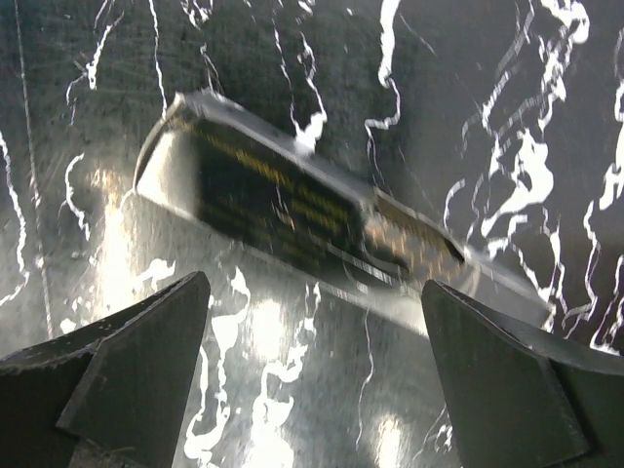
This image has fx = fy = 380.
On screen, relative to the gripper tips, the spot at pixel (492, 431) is lower.
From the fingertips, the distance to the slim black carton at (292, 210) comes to 3.1 centimeters.
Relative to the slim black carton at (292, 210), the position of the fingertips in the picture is lower.
